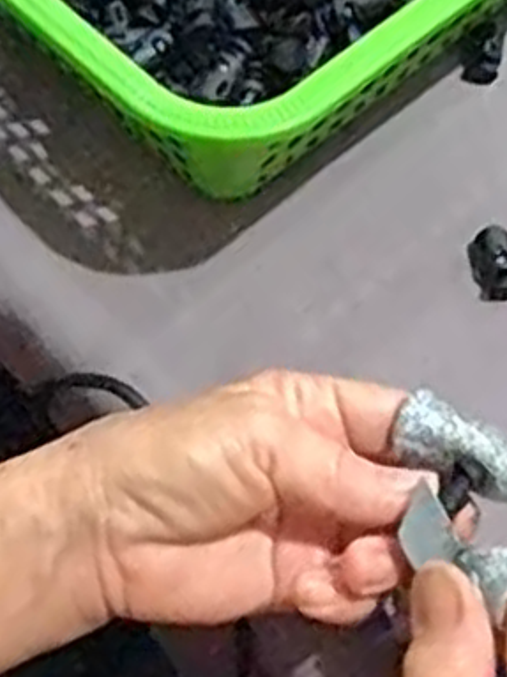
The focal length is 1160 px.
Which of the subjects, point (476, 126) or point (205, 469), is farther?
point (476, 126)

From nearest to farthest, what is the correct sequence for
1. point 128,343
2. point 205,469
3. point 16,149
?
point 205,469 → point 128,343 → point 16,149

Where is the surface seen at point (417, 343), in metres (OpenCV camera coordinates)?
(0.059, 0.002, 0.416)

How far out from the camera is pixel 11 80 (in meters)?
0.467

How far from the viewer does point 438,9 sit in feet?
1.270

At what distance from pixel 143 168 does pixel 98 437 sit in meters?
0.141

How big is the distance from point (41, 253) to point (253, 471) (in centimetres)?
13.4

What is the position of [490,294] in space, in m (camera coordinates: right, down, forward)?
(0.086, -0.016, 0.422)

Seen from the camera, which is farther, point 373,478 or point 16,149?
point 16,149

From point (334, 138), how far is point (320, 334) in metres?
0.084

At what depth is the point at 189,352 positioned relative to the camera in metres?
0.409

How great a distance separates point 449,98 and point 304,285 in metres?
0.111

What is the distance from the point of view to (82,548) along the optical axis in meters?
0.327

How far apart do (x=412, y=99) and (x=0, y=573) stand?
0.839 feet

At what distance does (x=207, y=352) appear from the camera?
410mm

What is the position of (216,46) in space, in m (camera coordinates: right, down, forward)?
(-0.013, -0.099, 0.390)

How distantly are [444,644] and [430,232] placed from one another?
17.8 cm

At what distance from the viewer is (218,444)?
0.322 metres

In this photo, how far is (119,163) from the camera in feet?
1.448

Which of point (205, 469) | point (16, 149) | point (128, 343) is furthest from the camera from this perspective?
point (16, 149)

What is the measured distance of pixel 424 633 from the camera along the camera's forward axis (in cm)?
31.1

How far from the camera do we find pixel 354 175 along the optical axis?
0.450 meters

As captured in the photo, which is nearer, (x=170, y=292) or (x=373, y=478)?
(x=373, y=478)
